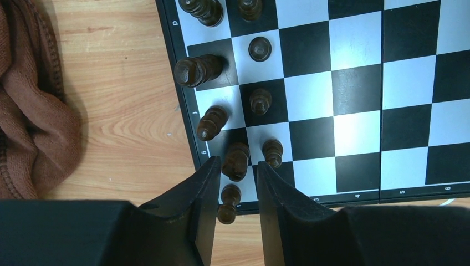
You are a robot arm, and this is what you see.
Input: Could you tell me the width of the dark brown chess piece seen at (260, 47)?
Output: 1.4 cm
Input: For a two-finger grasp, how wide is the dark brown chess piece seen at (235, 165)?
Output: Probably around 1.6 cm.
